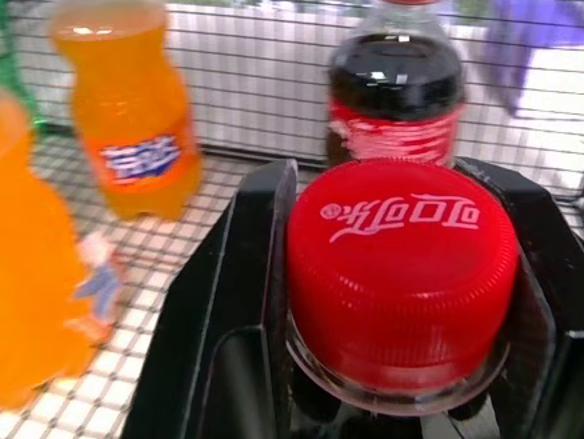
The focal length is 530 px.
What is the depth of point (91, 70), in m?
0.26
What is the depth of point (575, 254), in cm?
6.8
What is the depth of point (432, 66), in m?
0.22
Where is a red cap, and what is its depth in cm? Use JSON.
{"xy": [402, 267], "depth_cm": 6.4}
